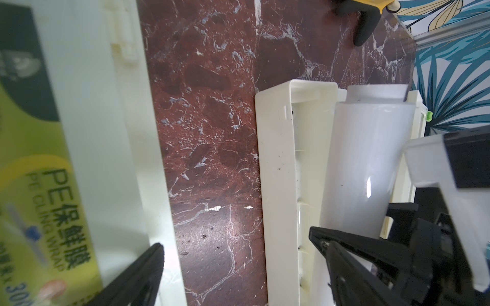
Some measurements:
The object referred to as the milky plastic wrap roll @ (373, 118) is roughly 0.121 m long.
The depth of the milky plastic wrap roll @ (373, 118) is 0.132 m.
